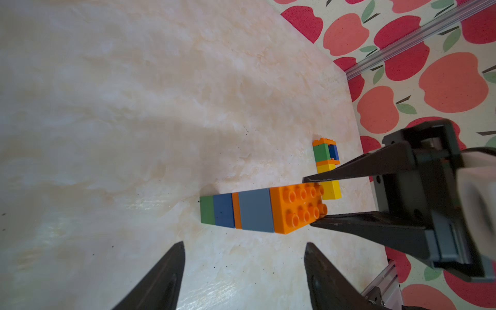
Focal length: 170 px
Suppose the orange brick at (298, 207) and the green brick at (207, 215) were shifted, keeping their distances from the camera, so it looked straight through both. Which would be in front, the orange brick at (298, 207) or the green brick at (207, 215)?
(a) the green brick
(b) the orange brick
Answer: (b) the orange brick
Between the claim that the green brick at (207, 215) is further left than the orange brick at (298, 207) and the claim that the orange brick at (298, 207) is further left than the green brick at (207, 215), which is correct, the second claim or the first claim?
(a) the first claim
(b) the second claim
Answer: (a) the first claim
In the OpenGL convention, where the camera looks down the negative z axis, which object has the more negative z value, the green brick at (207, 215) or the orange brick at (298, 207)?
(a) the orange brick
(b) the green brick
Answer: (b) the green brick
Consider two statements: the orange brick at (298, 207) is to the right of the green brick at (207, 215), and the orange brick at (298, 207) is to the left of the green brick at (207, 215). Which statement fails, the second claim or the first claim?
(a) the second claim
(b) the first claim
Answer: (a) the second claim
